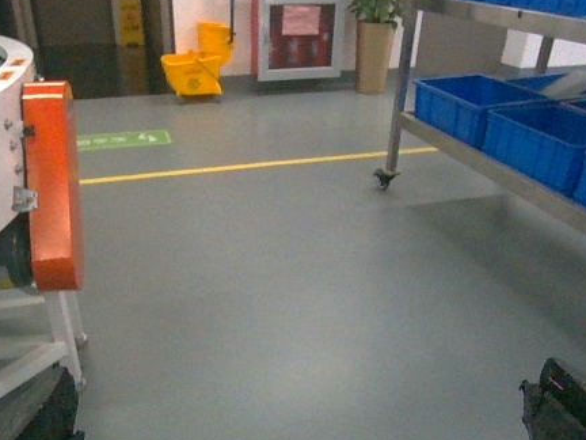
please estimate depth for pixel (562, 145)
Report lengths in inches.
~70.3 in
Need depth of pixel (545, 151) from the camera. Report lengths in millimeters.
~1854 mm
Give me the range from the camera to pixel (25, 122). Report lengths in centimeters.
~106.9 cm
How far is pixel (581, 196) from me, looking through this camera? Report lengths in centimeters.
~173.9 cm
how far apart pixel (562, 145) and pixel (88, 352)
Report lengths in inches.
~62.9 in
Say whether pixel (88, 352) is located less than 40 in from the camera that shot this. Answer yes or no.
No
